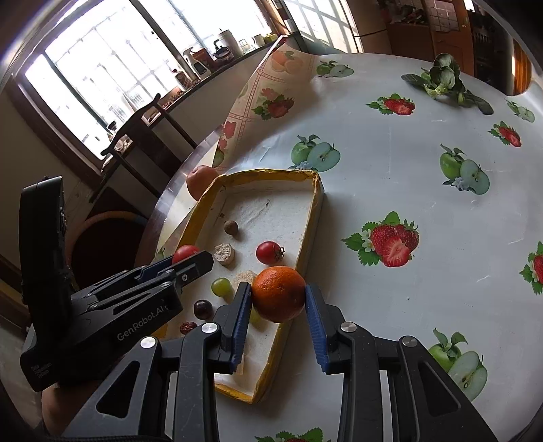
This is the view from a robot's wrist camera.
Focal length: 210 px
Which of the two, pixel [260, 194] or the dark chair @ [142, 136], is further from the camera?
Answer: The farther one is the dark chair @ [142, 136].
Which of the two, pixel [136, 262] or pixel [423, 178], is further from the camera?
Answer: The farther one is pixel [136, 262].
Which of the two, pixel [291, 291] or pixel [194, 146], is further from the camera?
Answer: The farther one is pixel [194, 146].
Which of the two, pixel [123, 308] or pixel [303, 139], is further from the camera?
Answer: The farther one is pixel [303, 139].
How far are pixel [260, 194] and the dark chair @ [142, 136] from each other?
Answer: 1017mm or so.
If you measured straight from pixel [194, 146] to pixel [123, 308] with a ruler, what would you get?
Answer: Close to 1250mm.
Calculate the distance from pixel [291, 291] to pixel [423, 178].
Answer: Just about 256mm.
